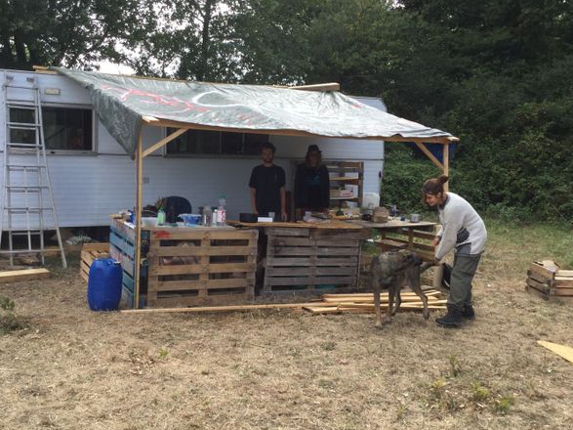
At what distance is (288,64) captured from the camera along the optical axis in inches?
699

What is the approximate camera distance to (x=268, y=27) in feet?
58.1

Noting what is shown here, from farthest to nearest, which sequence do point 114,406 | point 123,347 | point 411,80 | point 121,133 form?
point 411,80, point 121,133, point 123,347, point 114,406

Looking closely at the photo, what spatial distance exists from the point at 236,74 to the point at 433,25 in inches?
298

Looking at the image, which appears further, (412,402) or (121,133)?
(121,133)

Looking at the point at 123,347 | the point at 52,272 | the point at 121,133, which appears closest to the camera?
the point at 123,347

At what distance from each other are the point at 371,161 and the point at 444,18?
12092 millimetres

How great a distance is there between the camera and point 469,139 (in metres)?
17.3

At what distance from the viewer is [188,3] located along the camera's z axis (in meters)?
17.6

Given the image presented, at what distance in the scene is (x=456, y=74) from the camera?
1950cm

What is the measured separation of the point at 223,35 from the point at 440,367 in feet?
49.5

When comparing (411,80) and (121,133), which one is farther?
(411,80)

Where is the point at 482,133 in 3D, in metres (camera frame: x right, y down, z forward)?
(5.86, -2.44, 17.23)

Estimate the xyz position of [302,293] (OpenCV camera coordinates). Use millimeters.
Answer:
(195, 993, 7209)

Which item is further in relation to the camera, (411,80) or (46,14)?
(411,80)

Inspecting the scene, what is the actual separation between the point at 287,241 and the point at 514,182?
10.6m

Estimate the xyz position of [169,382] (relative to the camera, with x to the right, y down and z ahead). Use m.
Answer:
(-0.90, 1.28, 4.34)

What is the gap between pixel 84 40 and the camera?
16.4 m

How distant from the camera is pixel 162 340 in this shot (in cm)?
531

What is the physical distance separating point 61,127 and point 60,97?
487 mm

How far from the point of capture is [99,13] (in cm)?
1646

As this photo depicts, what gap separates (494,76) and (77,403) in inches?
683

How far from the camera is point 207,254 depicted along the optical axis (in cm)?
646
